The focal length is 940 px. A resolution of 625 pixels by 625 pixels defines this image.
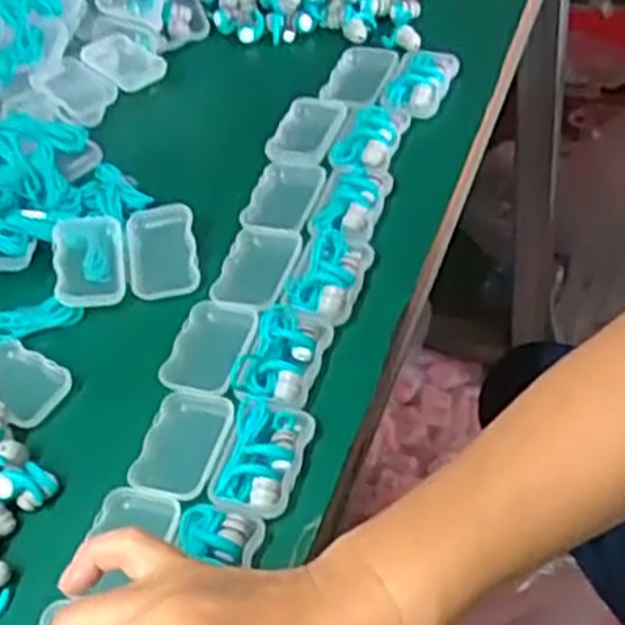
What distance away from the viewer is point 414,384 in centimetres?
120.0

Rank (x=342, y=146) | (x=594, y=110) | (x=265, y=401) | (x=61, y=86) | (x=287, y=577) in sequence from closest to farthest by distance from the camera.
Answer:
(x=287, y=577), (x=265, y=401), (x=342, y=146), (x=61, y=86), (x=594, y=110)

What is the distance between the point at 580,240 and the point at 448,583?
1023 millimetres

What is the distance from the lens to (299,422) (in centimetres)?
43.0

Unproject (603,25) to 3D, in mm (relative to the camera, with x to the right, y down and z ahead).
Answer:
(288, -282, 947)

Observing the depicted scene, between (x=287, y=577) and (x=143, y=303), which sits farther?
(x=143, y=303)

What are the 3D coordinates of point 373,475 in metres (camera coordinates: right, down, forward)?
(0.073, 0.196, 1.114)

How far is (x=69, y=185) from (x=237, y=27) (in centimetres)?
19.4

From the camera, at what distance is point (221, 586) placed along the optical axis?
1.046 ft

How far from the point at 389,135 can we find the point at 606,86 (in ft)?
1.755

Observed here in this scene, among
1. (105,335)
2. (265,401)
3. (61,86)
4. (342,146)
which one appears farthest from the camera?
(61,86)

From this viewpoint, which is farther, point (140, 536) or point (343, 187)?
point (343, 187)

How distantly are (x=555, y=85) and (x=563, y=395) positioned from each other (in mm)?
728

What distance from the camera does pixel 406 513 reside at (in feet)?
1.107

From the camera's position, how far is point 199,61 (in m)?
0.683

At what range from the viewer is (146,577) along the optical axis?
0.328 meters

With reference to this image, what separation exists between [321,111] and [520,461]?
32.8 cm

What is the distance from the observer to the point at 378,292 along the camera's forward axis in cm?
50.1

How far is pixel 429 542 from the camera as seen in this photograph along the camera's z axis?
0.324 meters

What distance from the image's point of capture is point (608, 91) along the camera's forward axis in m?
1.015

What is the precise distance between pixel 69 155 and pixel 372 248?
0.695 ft

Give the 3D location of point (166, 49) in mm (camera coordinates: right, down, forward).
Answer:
(-102, -184, 675)

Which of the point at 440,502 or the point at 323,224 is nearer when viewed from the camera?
the point at 440,502
